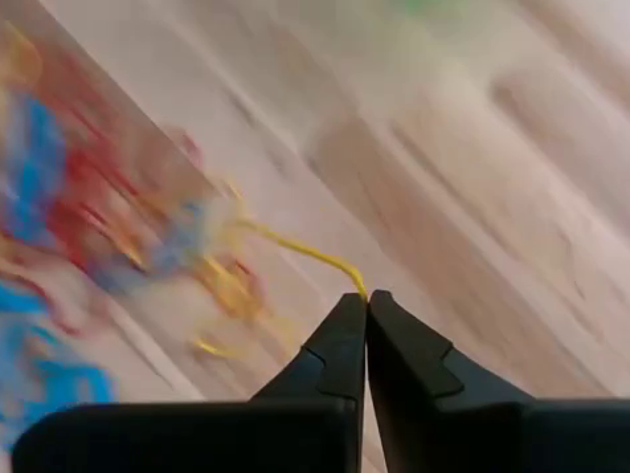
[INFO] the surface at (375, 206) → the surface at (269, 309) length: 0.081m
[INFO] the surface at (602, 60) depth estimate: 0.212m
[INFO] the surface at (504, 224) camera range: 0.221m
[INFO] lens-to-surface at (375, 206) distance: 0.229m
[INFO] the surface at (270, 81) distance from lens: 0.235m
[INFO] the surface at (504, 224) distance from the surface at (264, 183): 0.130m
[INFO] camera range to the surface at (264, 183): 0.237m
